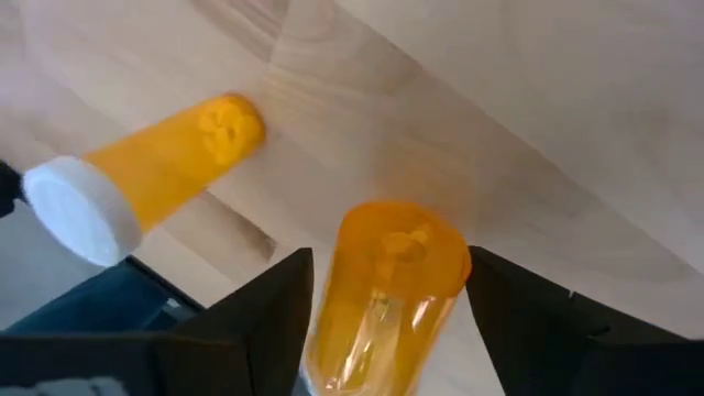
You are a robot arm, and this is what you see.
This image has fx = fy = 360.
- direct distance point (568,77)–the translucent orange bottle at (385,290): 7.0 centimeters
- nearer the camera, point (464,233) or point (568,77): Point (568,77)
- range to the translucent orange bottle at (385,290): 10.1 centimeters
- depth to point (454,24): 8.4 centimeters
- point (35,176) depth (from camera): 7.5 centimeters
